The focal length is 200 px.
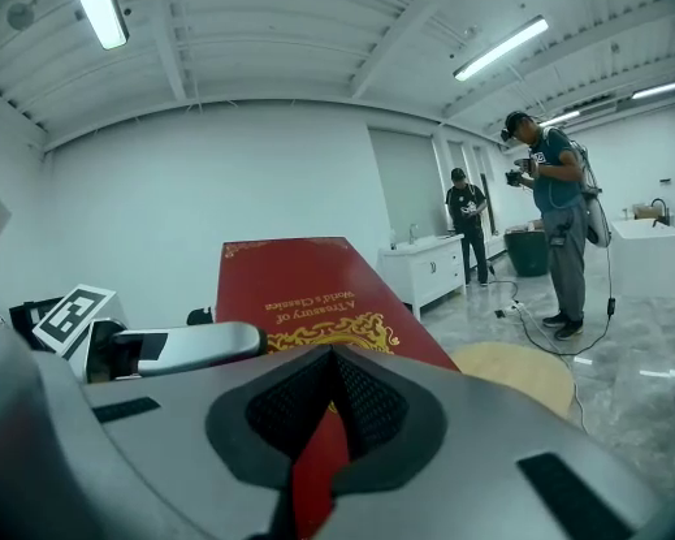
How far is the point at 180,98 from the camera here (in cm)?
115.9

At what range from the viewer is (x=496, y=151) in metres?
3.545

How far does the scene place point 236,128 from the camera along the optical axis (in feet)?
5.258

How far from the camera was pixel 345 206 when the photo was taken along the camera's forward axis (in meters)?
2.117

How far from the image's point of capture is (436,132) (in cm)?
280.9

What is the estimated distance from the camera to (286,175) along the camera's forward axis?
1.853m

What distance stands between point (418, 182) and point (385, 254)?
4.810ft

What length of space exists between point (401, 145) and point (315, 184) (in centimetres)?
171.4

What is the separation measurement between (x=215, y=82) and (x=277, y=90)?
0.671m

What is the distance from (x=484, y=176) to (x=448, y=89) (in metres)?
2.337

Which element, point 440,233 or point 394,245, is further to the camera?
point 440,233

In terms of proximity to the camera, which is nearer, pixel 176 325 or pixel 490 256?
pixel 176 325

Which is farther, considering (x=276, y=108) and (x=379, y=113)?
(x=379, y=113)

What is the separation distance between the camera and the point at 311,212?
197.5cm

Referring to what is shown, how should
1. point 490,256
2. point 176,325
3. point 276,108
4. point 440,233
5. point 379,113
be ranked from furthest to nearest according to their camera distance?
point 490,256 > point 440,233 > point 379,113 > point 276,108 > point 176,325

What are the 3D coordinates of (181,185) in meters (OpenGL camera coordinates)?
(-1.481, 0.764, -1.461)

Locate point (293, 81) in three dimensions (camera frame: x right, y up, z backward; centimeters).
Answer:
(-49.6, 208.3, -159.4)

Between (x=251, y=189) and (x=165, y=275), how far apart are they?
1.152 meters

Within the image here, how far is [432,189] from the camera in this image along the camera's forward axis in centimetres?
289.8

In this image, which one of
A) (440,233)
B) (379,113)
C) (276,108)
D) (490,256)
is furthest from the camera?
(490,256)

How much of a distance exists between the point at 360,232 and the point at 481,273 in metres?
1.865

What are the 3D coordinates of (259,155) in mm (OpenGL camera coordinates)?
(-803, 1156, -1731)

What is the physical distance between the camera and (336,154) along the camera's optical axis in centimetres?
204.6
